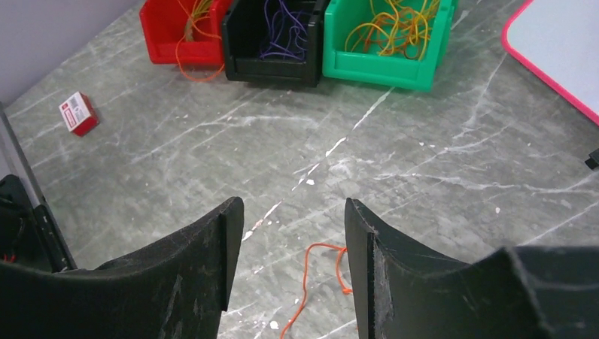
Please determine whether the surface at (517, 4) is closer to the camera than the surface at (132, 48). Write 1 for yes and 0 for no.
1
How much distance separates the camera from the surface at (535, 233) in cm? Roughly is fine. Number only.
27
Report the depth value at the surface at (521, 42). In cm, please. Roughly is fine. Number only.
33
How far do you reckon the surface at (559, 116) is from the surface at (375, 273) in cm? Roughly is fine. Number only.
33
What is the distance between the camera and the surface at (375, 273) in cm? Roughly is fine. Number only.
8
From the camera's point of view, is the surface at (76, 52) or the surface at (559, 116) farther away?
surface at (76, 52)
